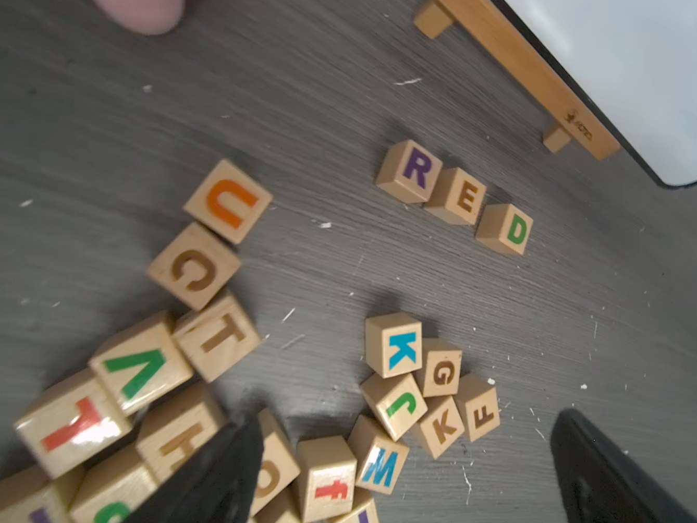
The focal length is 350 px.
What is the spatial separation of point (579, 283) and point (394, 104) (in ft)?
0.85

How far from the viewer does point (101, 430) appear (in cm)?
17.3

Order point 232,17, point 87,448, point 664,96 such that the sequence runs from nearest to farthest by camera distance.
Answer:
point 87,448 → point 232,17 → point 664,96

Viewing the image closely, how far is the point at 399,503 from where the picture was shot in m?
0.27

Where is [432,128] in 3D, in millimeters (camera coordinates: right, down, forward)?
(66, -97, 256)

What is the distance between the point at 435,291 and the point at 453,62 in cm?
17.0

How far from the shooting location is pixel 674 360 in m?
0.42

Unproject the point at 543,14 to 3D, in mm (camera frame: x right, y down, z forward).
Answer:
(132, -156, 209)

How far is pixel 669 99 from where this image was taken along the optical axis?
232 mm

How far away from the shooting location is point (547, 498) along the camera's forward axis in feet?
1.09

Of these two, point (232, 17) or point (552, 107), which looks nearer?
point (232, 17)

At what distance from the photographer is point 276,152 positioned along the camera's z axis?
217 mm

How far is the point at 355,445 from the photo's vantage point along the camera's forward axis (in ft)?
0.77

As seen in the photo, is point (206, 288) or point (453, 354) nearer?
point (206, 288)

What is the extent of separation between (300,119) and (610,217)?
1.139 feet

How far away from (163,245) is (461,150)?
0.21 m

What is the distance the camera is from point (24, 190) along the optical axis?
0.18 metres

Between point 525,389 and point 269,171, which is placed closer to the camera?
point 269,171

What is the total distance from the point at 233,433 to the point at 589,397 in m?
0.39

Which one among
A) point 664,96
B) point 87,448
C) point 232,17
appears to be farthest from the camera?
point 664,96

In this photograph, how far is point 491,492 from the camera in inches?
11.96

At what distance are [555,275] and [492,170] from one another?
12.3 centimetres

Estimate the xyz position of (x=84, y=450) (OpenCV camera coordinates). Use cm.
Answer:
(-10.9, 7.3, 17.1)
